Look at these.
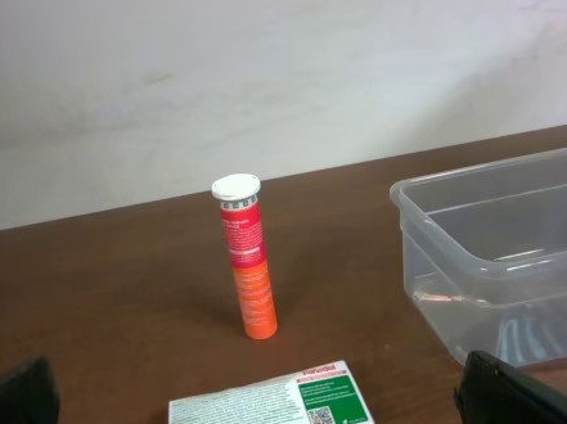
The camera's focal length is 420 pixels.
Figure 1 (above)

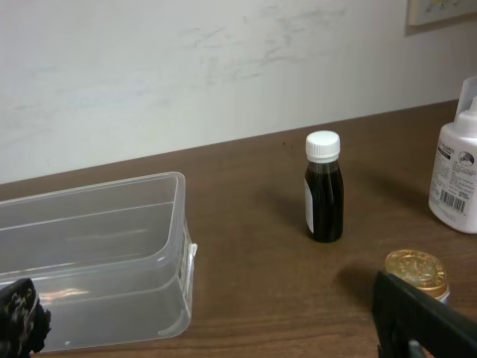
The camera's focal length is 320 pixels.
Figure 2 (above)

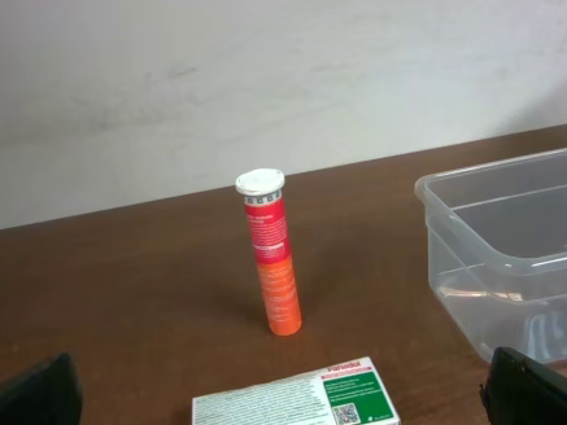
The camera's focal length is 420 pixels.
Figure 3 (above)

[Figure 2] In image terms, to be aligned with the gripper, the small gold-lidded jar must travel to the left.
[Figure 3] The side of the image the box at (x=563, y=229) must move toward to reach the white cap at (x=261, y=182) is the left.
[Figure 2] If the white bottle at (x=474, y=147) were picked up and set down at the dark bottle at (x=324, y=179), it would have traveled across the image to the left.
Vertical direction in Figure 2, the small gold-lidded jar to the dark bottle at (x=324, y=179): up.
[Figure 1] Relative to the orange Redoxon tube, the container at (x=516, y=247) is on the right in the image.
